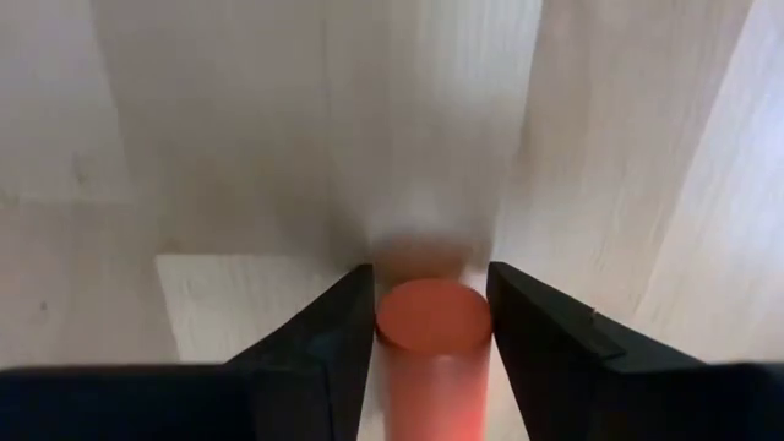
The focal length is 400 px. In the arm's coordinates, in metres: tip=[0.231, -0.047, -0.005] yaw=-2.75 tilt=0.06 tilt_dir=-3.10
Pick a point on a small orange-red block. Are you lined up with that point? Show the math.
Small orange-red block: at (431, 321)
Spot straight below the gripper: (428, 288)
Error right in the image ≈ -0.001 m
Error up in the image ≈ 0.000 m
Image right, in the arm's axes = (cos(yaw), sin(yaw)) = (cos(-2.75), sin(-2.75)) = (-0.924, -0.382)
Image up, in the arm's axes = (-sin(yaw), cos(yaw)) = (0.382, -0.924)
Move = error right × image right + error up × image up = -0.001 × (-0.924, -0.382) + 0.000 × (0.382, -0.924) = (0.001, 0.000) m
Goal = tip + move = (0.231, -0.047) + (0.001, 0.000) = (0.232, -0.047) m
Distance to move = √(0.001² + 0.000²) = 0.001 m
Lined up (within 0.02 m)? 0.001 < 0.02, so yes
